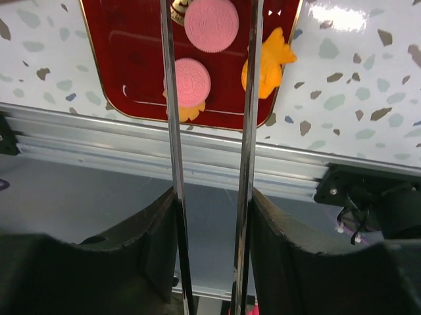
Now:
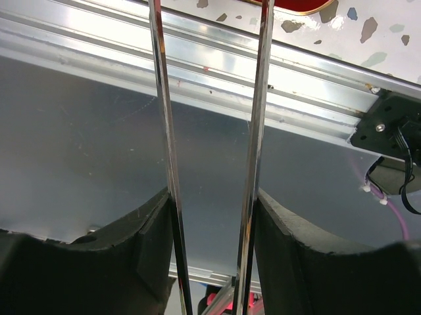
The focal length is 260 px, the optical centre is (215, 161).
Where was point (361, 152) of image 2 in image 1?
[326, 205]
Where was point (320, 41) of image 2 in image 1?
[269, 137]
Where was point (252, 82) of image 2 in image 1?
[225, 164]
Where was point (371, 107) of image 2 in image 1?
[324, 175]
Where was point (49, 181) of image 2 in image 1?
[85, 232]
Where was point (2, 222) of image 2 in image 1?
hidden
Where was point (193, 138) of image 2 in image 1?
[188, 201]
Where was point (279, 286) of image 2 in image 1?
on the gripper
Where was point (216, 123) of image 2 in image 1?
[204, 191]
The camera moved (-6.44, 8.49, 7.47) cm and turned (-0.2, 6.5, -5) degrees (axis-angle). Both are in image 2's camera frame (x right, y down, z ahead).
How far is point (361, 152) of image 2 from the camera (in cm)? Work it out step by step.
Same point in image 1: (326, 205)
Lens distortion: small
With the camera's turn undone = (326, 205) rotated by (0.2, -6.5, 5) degrees = (289, 210)
Parallax in x = 289 − 361 = -72 px
Pixels from centre = 289 − 215 = 74 px
Depth = (focal length × move right − pixels from centre × move ahead) ÷ parallax = (260 × (-6.44) − 74 × 7.47) ÷ (-72) = (-1674.4 − 552.78) ÷ (-72) = -2227.18 ÷ (-72) = 30.9 cm
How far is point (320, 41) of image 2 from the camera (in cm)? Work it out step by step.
Same point in image 1: (269, 137)
Lens distortion: small
With the camera's turn undone = (269, 137) rotated by (0.2, -6.5, 5) degrees = (241, 140)
Parallax in y = 140 − 41 = 99 px
Pixels from centre = 140 − 161 = -21 px
Depth = (focal length × move down − pixels from centre × move ahead) ÷ parallax = (260 × 8.49 − (-21) × 7.47) ÷ 99 = (2207.4 − (-156.87)) ÷ 99 = 2364.27 ÷ 99 = 23.9 cm
